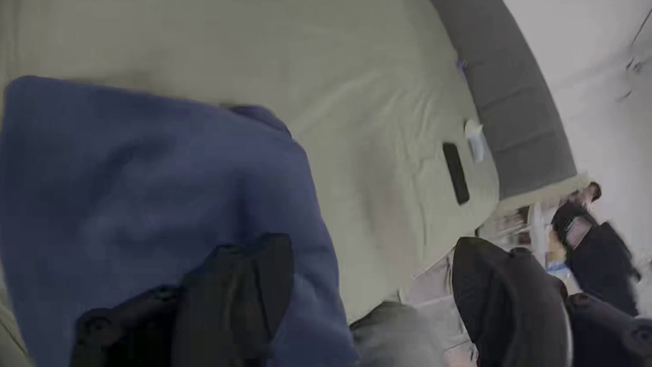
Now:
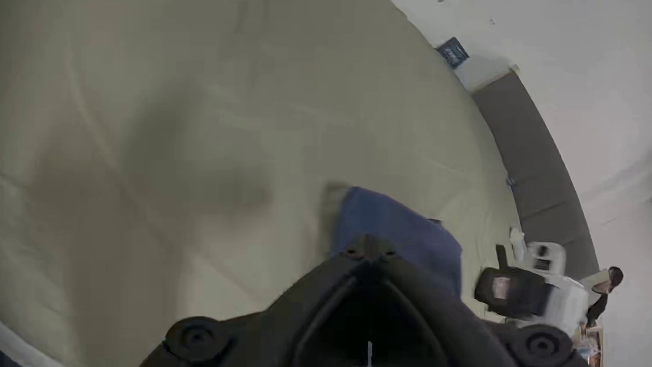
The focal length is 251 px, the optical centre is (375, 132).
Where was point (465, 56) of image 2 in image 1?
out of view
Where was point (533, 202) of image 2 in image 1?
[492, 88]
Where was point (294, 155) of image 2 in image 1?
out of view
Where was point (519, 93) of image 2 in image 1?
out of view
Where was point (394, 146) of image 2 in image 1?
[214, 4]
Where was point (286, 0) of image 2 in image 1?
out of view
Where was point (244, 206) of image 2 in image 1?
out of view
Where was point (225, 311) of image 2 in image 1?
out of view
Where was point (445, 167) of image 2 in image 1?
[340, 35]
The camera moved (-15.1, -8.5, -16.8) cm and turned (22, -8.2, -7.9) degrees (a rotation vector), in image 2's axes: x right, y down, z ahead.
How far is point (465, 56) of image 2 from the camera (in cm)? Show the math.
In image 1: out of view, so can't triangulate
Depth ≈ 133.6 cm
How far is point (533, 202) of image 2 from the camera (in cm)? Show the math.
In image 1: (492, 88)
Lens distortion: too large to triangulate
Depth ≈ 91.3 cm
